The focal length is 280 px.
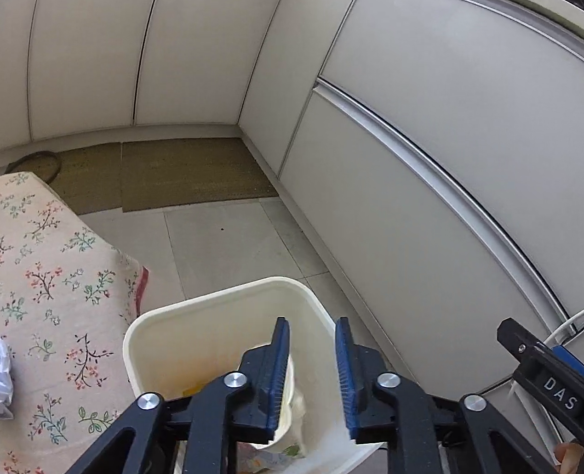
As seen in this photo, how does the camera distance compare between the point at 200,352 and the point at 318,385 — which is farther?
the point at 318,385

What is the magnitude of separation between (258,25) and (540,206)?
945mm

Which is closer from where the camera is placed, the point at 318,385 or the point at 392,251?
the point at 318,385

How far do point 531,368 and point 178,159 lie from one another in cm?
101.2

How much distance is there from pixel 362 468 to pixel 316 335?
348 mm

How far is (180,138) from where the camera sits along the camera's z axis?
988 millimetres

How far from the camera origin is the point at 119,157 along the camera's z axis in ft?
2.681

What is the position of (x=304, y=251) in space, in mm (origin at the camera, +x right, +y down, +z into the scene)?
(35, 41, 781)

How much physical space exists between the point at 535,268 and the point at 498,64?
30.4 centimetres

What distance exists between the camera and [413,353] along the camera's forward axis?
19.01 inches

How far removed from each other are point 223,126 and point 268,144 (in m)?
0.303

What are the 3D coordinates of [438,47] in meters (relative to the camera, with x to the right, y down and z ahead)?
(0.236, -0.327, 0.352)

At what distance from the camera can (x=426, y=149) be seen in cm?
41.9

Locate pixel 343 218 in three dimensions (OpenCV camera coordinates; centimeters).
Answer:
(11.2, -4.1, 61.6)

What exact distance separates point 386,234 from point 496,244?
21.8 cm

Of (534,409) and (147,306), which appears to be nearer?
(534,409)

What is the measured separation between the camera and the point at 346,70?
21.22 inches

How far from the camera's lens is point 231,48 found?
791 millimetres

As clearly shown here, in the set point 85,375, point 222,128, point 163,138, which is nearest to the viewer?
point 85,375

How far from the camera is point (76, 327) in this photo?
8.25 inches

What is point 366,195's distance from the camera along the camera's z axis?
54.9cm

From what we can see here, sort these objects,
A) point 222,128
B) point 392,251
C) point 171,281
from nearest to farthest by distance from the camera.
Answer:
1. point 392,251
2. point 171,281
3. point 222,128

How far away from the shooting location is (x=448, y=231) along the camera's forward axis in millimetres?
404
